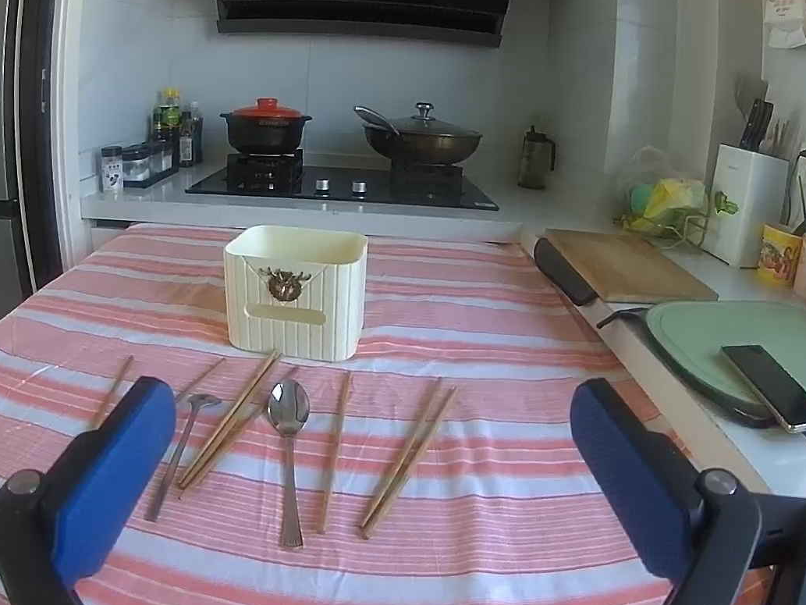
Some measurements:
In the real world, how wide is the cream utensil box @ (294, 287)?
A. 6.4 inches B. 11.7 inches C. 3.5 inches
A
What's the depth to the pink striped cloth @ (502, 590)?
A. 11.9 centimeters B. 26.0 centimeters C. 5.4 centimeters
B
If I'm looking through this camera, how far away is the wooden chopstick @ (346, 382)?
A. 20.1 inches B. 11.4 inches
A
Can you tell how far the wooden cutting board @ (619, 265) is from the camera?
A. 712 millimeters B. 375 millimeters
A
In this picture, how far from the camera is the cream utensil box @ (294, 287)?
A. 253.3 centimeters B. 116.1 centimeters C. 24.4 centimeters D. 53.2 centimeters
D
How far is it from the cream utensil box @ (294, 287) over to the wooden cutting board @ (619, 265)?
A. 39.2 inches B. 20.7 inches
B
